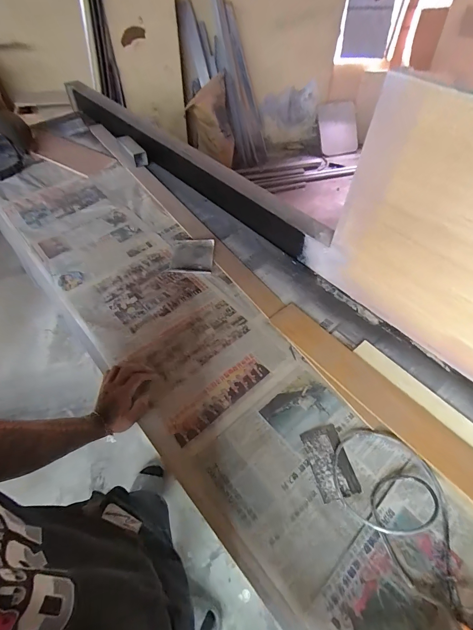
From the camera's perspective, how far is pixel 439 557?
49.1cm

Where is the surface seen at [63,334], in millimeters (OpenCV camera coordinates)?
(-927, 104, 1708)

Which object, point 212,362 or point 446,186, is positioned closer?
point 446,186

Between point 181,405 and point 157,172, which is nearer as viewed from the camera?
point 181,405

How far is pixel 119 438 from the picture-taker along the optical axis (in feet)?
4.455

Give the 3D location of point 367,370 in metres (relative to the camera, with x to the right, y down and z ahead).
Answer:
(0.279, 0.118, 0.681)

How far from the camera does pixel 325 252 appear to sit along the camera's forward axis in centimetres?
79.1

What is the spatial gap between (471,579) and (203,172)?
3.702 feet

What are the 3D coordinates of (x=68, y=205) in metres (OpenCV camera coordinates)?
(-0.553, -0.361, 1.052)

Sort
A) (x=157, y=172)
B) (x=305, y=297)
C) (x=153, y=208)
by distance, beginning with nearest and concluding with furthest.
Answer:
(x=305, y=297) → (x=153, y=208) → (x=157, y=172)

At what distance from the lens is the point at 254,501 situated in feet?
1.748

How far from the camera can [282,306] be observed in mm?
789

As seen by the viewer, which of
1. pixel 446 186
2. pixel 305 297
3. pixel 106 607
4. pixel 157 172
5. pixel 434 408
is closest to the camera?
pixel 106 607

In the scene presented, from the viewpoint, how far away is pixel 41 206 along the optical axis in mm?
1040

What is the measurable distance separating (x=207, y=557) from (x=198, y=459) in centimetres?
83.3

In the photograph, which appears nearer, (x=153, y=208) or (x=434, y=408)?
(x=434, y=408)

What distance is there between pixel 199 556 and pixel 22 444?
0.967 metres

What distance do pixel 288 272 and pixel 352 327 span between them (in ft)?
0.734

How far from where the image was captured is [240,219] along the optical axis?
105.1cm

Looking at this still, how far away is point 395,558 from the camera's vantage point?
48.8 centimetres

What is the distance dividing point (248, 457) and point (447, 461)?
14.41 inches

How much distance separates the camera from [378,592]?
0.470 metres

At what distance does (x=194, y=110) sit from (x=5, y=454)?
2.577 meters
